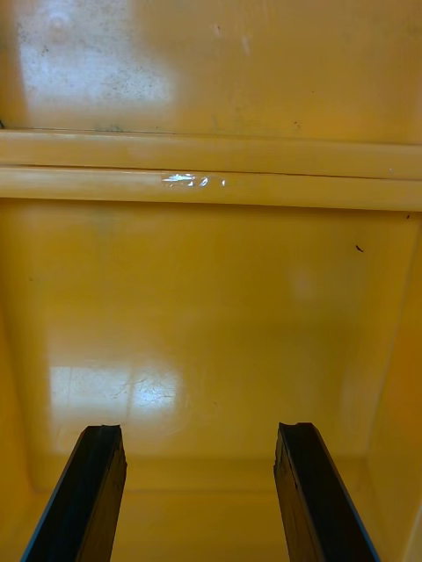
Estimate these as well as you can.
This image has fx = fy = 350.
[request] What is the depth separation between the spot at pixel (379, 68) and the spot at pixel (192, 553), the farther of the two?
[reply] about 7.3 centimetres
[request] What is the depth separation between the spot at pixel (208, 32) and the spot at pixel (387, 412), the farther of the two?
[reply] about 7.7 centimetres
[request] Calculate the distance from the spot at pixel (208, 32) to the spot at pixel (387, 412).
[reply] about 30.7 centimetres
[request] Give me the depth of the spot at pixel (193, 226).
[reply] about 23.9 centimetres
